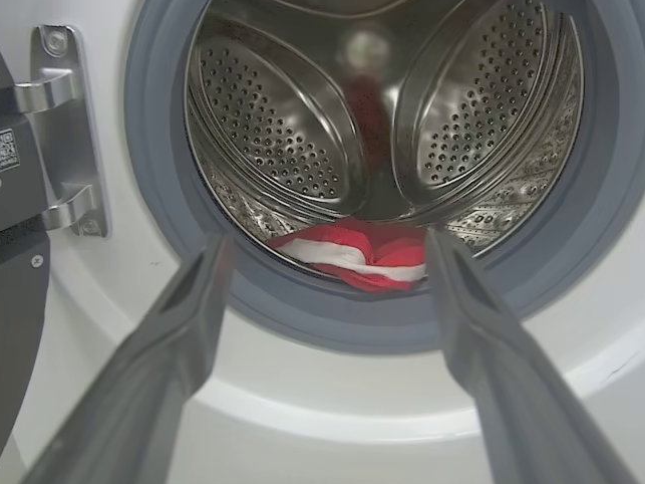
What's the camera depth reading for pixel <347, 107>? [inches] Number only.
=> 27.2
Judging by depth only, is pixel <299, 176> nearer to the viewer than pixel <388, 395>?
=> No.
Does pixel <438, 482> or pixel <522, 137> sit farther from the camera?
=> pixel <522, 137>
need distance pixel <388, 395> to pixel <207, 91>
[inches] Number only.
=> 18.0
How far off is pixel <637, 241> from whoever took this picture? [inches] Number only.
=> 13.5
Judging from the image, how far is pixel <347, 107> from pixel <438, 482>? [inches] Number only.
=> 18.7
